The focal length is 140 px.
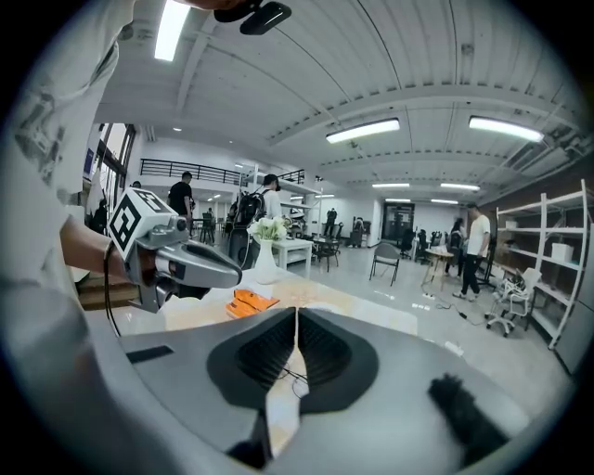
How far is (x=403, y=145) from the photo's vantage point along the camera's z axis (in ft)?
7.47

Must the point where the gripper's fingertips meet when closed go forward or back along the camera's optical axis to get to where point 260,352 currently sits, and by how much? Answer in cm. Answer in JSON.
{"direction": "back", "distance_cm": 4.6}

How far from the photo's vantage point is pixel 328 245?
3.10 m

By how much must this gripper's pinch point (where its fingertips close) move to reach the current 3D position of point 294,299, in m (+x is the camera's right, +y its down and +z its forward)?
(-0.014, 0.177, 0.398)

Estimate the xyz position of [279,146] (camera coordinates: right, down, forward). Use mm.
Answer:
(-476, -2179, 2906)

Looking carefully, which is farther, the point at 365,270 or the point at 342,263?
the point at 342,263

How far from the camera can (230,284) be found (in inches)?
6.08

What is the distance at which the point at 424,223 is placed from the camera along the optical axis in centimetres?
446.9

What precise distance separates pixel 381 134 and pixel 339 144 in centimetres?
95.8

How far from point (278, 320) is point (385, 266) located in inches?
166.78

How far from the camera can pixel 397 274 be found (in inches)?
115.72

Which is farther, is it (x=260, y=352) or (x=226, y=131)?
(x=226, y=131)

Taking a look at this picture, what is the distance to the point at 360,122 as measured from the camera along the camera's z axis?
1881 mm

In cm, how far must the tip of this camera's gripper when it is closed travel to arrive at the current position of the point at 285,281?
57.3

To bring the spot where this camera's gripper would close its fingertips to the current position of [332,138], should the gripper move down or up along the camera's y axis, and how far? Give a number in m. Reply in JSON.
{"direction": "up", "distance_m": 1.767}

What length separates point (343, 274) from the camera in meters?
2.94

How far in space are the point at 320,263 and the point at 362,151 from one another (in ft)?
9.41

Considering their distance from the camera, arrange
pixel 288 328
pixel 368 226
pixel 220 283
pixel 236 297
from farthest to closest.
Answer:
pixel 368 226 → pixel 236 297 → pixel 220 283 → pixel 288 328

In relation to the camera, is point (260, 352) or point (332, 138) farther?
point (332, 138)

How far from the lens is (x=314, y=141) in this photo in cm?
273.4

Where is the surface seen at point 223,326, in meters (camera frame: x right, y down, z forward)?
(-0.042, 0.048, 0.064)

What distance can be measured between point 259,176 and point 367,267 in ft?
10.74

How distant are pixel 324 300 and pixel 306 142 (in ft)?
10.85

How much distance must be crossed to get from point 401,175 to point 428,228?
8.254 feet

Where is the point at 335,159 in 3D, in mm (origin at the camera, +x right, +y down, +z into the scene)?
(993, -2236, 3537)

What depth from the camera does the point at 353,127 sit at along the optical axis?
67.72 inches

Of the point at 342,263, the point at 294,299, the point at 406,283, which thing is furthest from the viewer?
the point at 342,263
